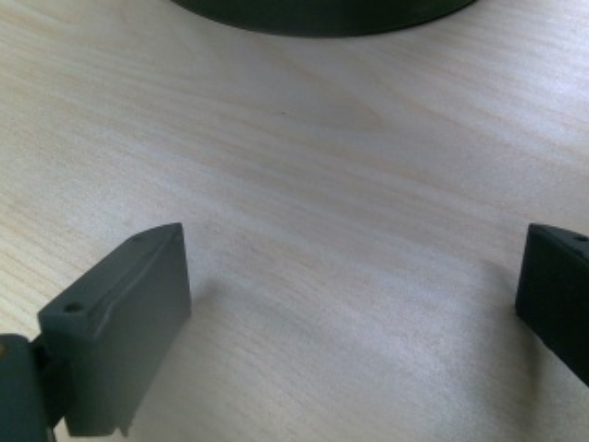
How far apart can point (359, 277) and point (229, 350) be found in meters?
0.039

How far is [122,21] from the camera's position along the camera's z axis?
0.164m

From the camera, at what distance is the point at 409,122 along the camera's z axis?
132 mm

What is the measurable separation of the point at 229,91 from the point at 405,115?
0.062 metres

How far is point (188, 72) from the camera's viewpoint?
148 mm

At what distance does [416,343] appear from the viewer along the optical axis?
100mm

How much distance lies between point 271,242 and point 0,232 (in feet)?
0.266

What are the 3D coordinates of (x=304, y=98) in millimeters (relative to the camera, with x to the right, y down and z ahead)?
(4, -43, 140)

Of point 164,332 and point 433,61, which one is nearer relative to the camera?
point 164,332

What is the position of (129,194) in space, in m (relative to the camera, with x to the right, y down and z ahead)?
(-0.050, -0.008, 0.126)

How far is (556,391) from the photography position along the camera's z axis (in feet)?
0.291

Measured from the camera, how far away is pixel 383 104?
0.137 m

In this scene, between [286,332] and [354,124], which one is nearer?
[286,332]

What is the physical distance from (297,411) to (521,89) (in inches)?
5.06

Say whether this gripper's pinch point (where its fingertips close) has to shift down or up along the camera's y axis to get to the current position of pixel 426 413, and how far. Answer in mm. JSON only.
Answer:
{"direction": "down", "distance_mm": 39}

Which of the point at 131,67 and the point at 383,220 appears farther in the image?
the point at 131,67

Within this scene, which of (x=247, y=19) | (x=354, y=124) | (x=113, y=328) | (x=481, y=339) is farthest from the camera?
(x=247, y=19)

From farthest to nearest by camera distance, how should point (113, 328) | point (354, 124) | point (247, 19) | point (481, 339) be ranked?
point (247, 19) > point (354, 124) > point (481, 339) > point (113, 328)

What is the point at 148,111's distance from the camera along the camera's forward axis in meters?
0.141

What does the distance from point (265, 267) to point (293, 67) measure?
7.8 cm

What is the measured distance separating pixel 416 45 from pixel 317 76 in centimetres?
4.1

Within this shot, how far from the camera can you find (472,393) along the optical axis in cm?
9.4

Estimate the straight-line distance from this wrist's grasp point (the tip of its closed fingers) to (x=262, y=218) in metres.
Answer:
0.027

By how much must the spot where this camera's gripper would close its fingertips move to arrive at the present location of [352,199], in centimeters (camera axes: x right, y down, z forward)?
(0.2, -1.3, 0.8)

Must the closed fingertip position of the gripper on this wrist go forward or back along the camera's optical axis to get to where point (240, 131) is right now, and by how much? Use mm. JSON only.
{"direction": "forward", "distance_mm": 23}

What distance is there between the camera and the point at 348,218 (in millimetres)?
117

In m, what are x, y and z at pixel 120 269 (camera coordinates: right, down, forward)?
(-0.031, 0.009, 0.072)
